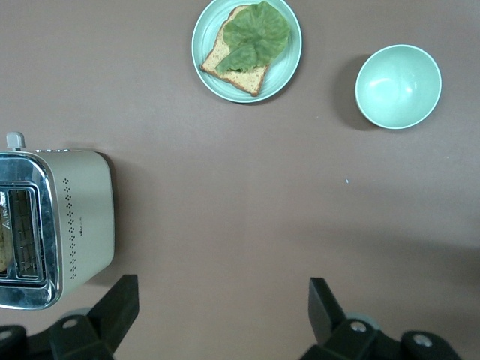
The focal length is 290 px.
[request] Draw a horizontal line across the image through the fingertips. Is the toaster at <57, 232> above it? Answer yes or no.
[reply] Yes.
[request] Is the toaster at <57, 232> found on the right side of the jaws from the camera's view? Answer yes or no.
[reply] No
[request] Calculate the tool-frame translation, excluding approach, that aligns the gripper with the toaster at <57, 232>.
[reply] Move the gripper 27.5 cm to the left and 3.7 cm down.
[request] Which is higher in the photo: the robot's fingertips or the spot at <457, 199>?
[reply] In the photo, the spot at <457, 199> appears higher than the robot's fingertips.
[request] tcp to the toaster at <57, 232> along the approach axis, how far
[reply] Estimated 27.6 cm.
